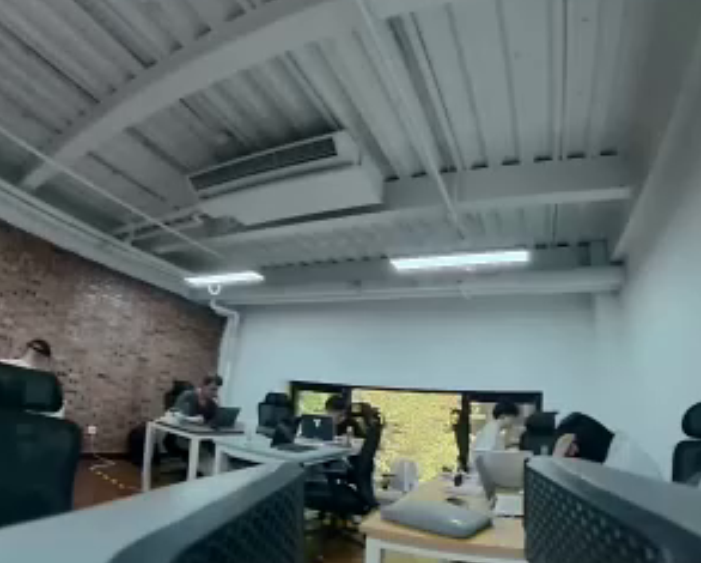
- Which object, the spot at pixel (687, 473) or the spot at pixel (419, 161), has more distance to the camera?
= spot at pixel (419, 161)
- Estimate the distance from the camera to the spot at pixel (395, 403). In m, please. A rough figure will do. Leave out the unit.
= 4.3
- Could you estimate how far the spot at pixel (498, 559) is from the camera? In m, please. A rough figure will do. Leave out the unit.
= 0.8
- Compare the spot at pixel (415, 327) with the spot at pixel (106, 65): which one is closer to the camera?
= spot at pixel (106, 65)
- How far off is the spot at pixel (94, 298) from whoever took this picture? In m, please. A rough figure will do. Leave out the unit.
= 4.0
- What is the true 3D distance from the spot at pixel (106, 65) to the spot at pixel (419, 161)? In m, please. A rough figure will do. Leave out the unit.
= 2.2
